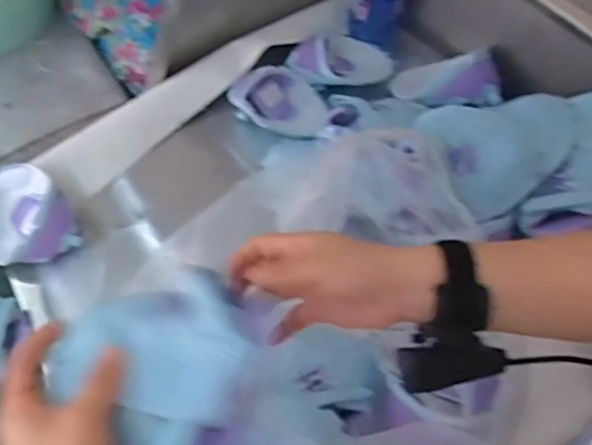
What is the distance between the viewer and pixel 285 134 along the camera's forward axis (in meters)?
0.808

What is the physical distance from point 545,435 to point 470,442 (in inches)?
4.91

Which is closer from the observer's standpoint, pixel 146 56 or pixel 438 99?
pixel 438 99

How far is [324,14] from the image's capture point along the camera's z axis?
0.911 metres

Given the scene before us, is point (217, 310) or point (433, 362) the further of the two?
point (433, 362)

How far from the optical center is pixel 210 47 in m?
0.917

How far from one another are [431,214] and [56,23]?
2.219ft

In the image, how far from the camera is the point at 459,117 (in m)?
0.689

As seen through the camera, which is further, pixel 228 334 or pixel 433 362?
pixel 433 362

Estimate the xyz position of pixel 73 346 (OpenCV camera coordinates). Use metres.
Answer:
(-0.146, 0.081, 0.387)

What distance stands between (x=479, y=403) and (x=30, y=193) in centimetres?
55.0

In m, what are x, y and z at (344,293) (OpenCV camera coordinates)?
(0.031, 0.048, 0.438)

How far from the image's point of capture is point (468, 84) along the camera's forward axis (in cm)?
79.0

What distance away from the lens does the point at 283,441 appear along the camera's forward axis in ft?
1.906

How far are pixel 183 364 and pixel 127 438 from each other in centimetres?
5.5

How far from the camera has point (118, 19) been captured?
87.8 centimetres

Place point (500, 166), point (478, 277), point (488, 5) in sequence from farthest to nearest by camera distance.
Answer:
point (488, 5) > point (500, 166) > point (478, 277)

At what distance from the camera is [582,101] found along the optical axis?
27.08 inches

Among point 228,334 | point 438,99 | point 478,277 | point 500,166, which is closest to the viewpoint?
point 228,334

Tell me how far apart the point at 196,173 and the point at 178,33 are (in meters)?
0.205

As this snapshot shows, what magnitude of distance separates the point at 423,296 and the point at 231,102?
1.540ft

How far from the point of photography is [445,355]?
456 mm

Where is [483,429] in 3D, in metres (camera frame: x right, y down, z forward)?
(0.153, 0.172, 0.561)
